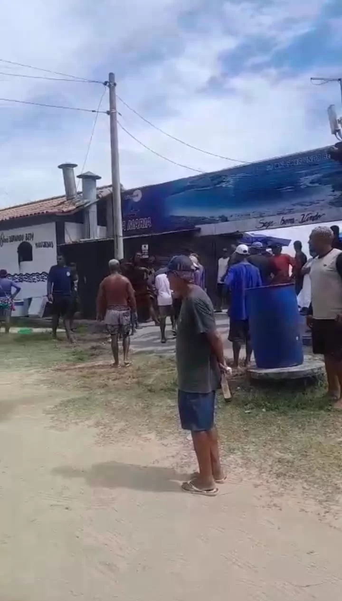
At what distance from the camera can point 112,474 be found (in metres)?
4.67

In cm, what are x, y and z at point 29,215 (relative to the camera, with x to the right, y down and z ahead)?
(-460, -277, 1930)

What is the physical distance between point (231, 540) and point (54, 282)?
371 inches

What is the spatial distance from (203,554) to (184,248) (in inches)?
533

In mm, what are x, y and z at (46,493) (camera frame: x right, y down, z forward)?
(-906, 1406, 4340)

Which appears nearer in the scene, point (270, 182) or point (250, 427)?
point (250, 427)

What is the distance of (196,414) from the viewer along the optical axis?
4.16 metres

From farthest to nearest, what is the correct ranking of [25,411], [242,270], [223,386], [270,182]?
1. [270,182]
2. [242,270]
3. [25,411]
4. [223,386]

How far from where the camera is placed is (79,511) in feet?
13.1

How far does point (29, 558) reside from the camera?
133 inches

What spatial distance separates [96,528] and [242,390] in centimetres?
325

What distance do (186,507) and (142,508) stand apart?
0.30 meters

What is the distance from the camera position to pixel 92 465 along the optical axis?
4918 mm

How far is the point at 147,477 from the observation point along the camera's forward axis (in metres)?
4.58

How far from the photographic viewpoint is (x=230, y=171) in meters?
15.5

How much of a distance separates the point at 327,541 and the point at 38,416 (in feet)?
12.9

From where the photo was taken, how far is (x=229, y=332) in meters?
8.14

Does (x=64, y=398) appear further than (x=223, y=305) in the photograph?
No

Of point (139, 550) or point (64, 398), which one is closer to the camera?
point (139, 550)

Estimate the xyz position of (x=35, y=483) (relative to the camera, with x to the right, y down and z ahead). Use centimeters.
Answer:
(-104, 140, 454)

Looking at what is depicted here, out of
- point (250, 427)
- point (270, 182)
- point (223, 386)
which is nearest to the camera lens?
point (223, 386)

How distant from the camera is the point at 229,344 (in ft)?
34.1

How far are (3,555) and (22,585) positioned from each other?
1.24ft
